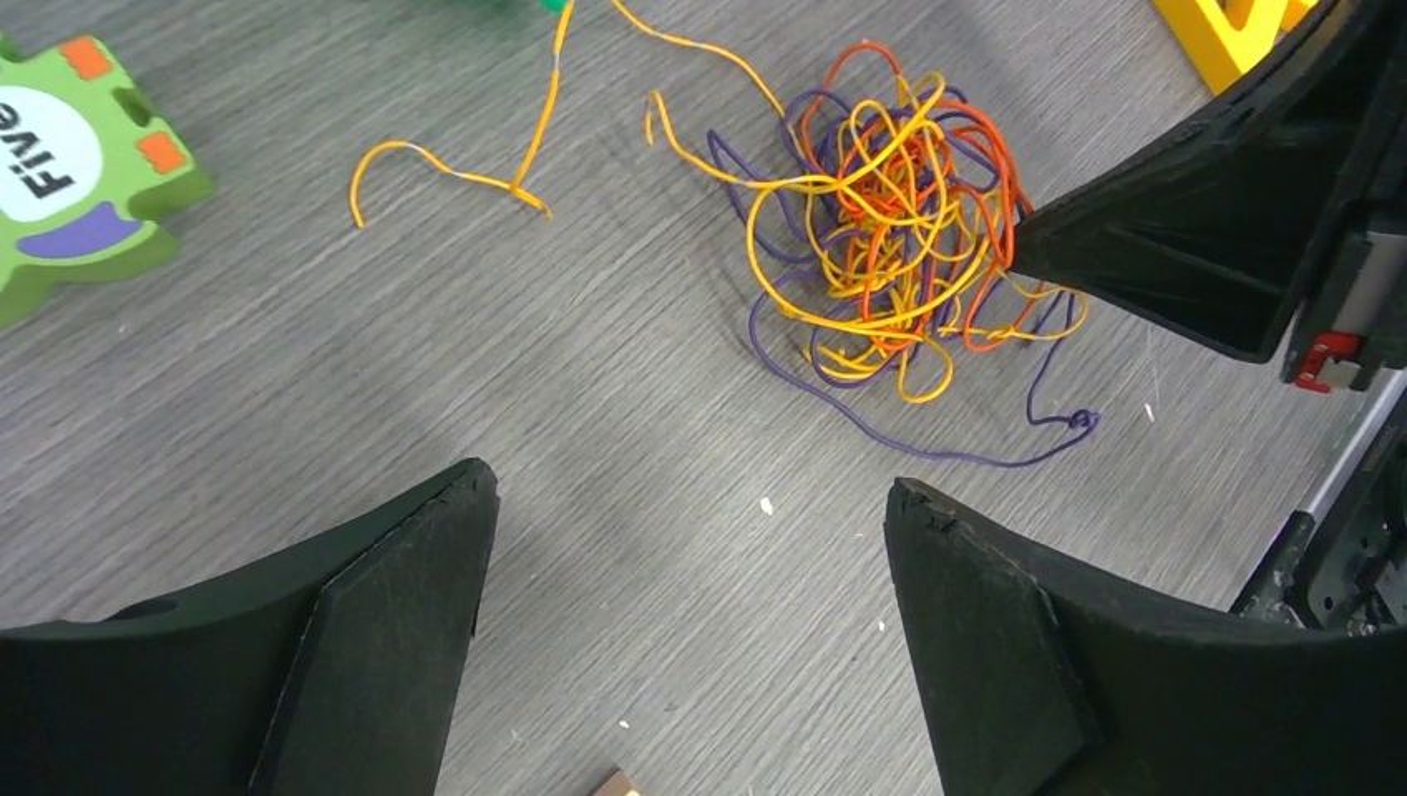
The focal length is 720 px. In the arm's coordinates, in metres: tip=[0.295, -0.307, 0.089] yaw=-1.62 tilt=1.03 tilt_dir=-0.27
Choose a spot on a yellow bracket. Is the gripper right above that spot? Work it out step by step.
Yellow bracket: pixel (1228, 32)
Spot straight below the gripper: (606, 486)
Gap right in the image ≈ 0.272 m
Gap up in the image ≈ 0.202 m
Image right, in the arm's axes = (cos(yaw), sin(yaw)) = (cos(-1.62), sin(-1.62)) = (-0.049, -0.999)
Image up, in the arm's axes = (-sin(yaw), cos(yaw)) = (0.999, -0.049)
Move = gap right × image right + gap up × image up = 0.272 × (-0.049, -0.999) + 0.202 × (0.999, -0.049) = (0.188, -0.282) m
Goal = tip + move = (0.295, -0.307) + (0.188, -0.282) = (0.483, -0.589) m
Distance to move = √(0.188² + (-0.282)²) = 0.339 m
Lined up (within 0.02 m)? 0.339 ≥ 0.02, so no
